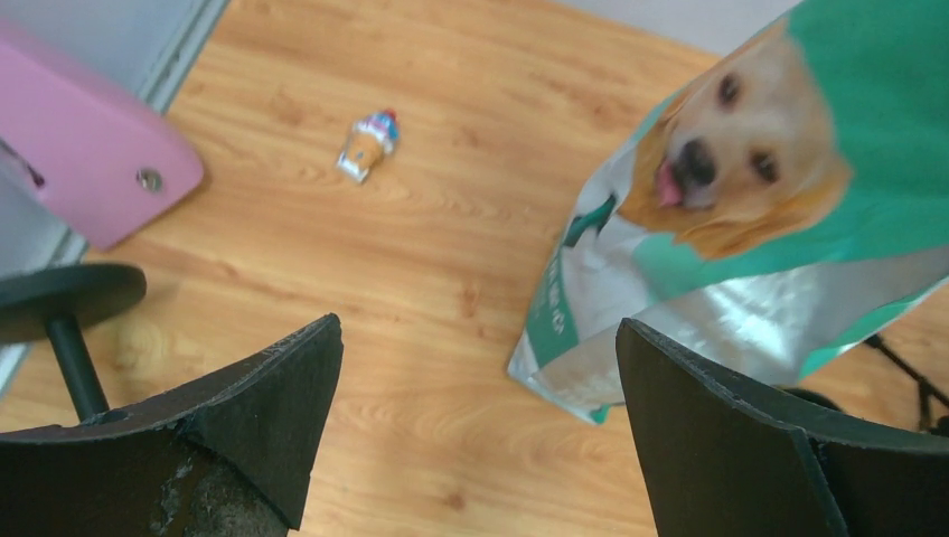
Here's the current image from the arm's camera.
width (the small figurine) ... 4.0 centimeters
the bag distance from lens ... 19.5 centimeters
